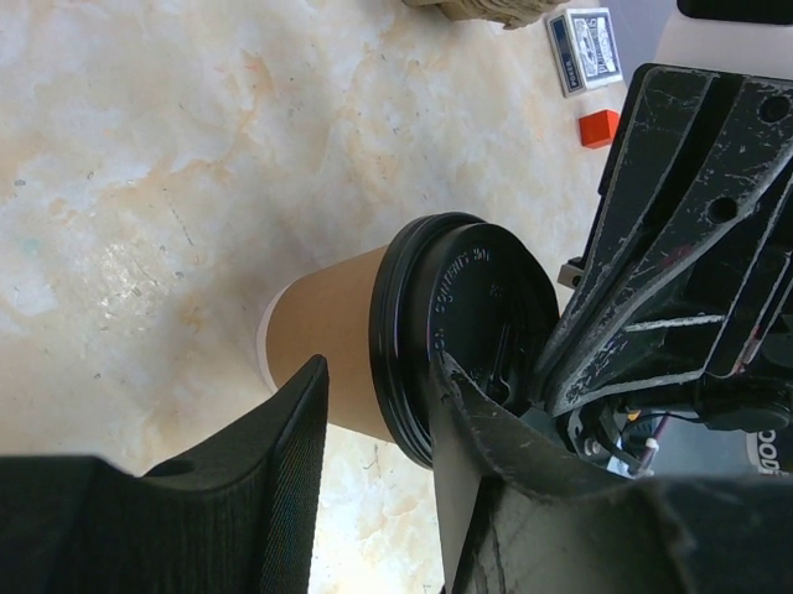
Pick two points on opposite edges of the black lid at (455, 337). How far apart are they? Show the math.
Real size ≈ 6.4 cm
Endpoints: (388, 249), (505, 402)
Size in the image = √((505 − 388)² + (402 − 249)²) = 193 px
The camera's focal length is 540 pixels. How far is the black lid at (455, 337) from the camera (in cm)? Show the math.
Depth = focal length × real size ÷ size in the image = 540 × 6.4 ÷ 193 = 17.9 cm
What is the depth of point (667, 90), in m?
0.18
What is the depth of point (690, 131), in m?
0.17
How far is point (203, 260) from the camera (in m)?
0.22
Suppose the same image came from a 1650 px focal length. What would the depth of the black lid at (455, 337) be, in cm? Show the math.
Depth = focal length × real size ÷ size in the image = 1650 × 6.4 ÷ 193 = 54.7 cm
